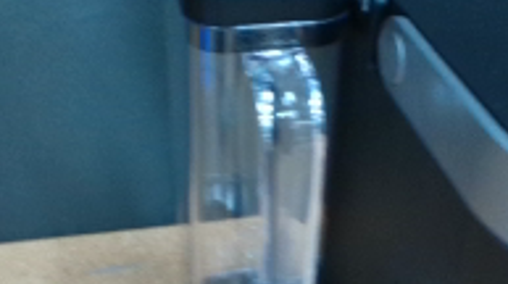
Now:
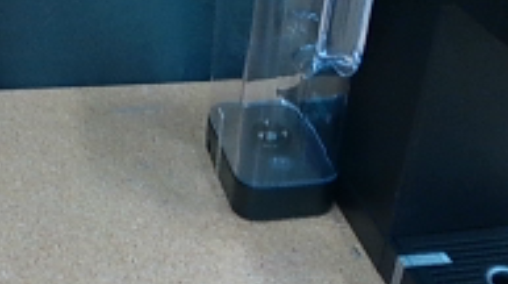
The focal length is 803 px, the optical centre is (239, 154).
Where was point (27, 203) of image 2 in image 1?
out of view
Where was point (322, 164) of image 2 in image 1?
out of view
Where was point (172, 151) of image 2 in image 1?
out of view
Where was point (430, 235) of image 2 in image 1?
out of view
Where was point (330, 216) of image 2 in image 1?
out of view
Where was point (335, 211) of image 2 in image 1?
out of view
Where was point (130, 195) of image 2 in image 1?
out of view
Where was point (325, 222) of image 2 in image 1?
out of view
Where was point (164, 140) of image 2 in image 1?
out of view
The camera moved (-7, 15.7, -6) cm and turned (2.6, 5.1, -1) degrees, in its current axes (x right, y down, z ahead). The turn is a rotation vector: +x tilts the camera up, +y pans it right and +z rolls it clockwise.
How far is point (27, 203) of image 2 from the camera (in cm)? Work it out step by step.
Same point in image 1: out of view, so can't triangulate
Estimated depth ~ 56.6 cm
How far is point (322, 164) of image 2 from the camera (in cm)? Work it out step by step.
Same point in image 1: out of view, so can't triangulate
Estimated depth ~ 56.0 cm
